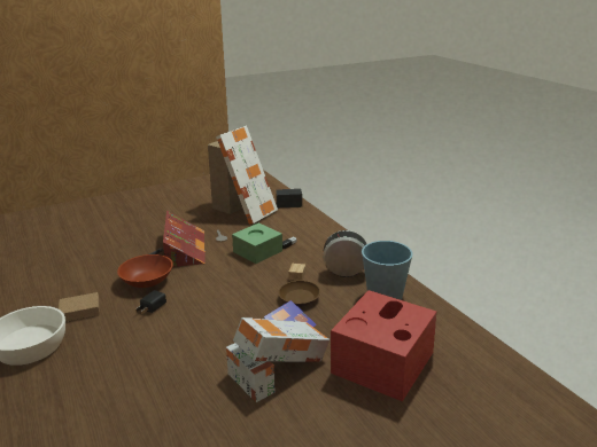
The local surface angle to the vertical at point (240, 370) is 1 deg.
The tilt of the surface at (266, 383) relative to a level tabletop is 90 deg.
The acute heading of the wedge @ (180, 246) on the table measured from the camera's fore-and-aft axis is 9 deg.
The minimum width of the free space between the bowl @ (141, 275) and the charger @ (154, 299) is 2.3 cm.
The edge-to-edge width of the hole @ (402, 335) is 2.5 cm.
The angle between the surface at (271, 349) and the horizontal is 90 deg.
